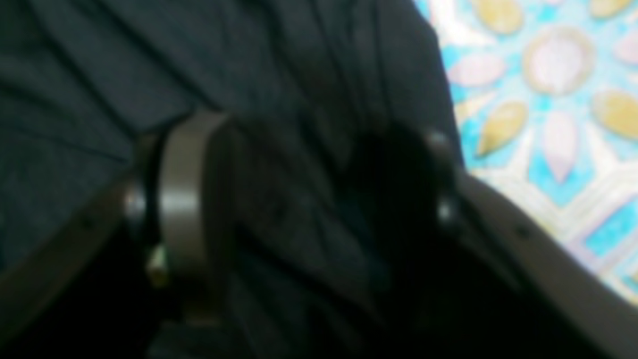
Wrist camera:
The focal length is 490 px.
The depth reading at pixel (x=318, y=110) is six inches.
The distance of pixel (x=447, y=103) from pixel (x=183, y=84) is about three inches.
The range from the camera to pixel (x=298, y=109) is six inches.
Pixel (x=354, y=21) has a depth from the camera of six inches.
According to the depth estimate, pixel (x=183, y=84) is seven inches from the camera.
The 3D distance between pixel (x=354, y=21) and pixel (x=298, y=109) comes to one inch.
